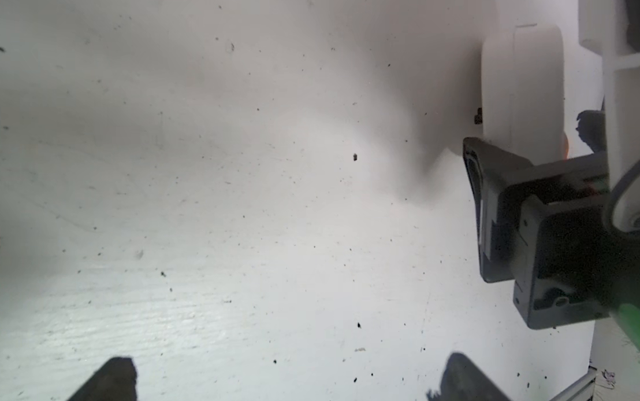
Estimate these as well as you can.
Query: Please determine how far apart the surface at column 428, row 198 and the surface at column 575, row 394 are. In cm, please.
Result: 58.1 centimeters
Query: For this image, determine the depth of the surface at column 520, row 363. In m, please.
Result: 0.445 meters
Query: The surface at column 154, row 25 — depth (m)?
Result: 0.119 meters
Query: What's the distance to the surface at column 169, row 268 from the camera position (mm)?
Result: 140 millimeters
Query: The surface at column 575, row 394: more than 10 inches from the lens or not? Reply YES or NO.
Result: YES
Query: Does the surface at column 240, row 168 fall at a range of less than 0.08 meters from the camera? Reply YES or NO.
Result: NO
